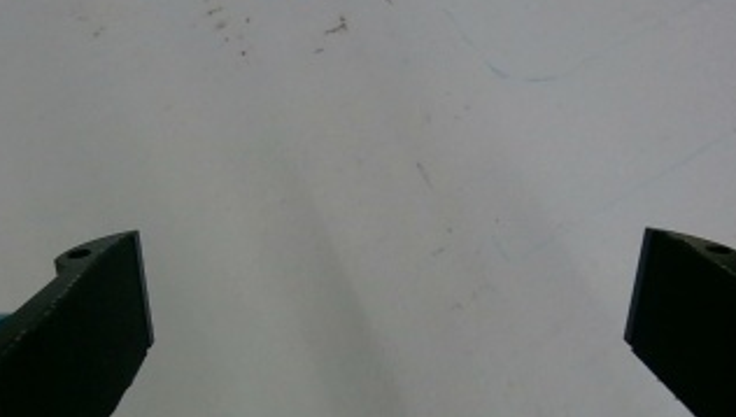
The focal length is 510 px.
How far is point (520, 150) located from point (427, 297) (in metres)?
0.090

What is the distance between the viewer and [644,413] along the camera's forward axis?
0.231 metres

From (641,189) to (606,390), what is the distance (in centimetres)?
10.0

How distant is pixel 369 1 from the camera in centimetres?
28.4

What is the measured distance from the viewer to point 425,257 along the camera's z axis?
243mm

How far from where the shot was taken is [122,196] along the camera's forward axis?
0.785ft

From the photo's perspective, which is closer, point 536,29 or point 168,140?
point 168,140

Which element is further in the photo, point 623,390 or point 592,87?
point 592,87

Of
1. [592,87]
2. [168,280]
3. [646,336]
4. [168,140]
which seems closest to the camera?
[646,336]

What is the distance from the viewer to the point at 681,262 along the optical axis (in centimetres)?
8.7

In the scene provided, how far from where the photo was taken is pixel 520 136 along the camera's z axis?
0.266 m

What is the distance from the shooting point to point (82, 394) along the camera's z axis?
0.072 meters

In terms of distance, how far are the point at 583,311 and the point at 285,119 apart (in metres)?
0.171

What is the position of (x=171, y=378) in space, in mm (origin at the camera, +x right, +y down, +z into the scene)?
(-88, 76, 217)

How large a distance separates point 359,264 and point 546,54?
15.4cm

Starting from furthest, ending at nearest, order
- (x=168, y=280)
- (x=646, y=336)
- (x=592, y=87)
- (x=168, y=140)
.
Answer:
1. (x=592, y=87)
2. (x=168, y=140)
3. (x=168, y=280)
4. (x=646, y=336)

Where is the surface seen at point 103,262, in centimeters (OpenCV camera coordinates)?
(-4.4, 0.9, 8.0)

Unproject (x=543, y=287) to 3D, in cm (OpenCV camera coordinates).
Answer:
(8.2, 3.7, 24.4)

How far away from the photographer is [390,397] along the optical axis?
0.734 feet

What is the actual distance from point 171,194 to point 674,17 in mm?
290

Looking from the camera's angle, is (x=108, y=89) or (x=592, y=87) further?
(x=592, y=87)

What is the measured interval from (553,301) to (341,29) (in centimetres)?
17.7

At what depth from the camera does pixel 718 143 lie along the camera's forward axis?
275 mm
